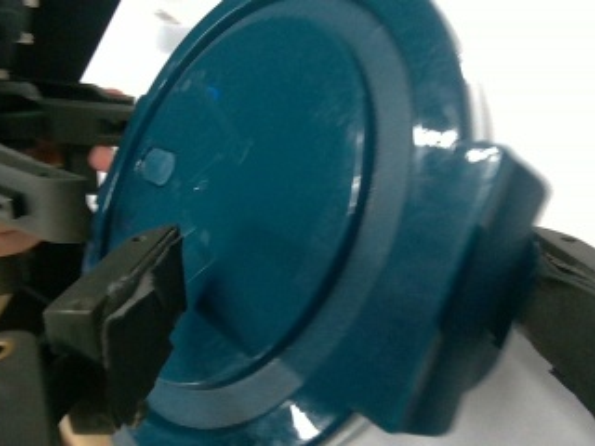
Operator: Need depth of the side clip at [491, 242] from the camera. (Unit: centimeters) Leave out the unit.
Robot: 7.5
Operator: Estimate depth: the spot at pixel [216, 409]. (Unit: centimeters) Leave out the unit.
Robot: 10.2
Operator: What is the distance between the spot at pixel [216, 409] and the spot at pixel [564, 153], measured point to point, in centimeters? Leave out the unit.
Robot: 12.7
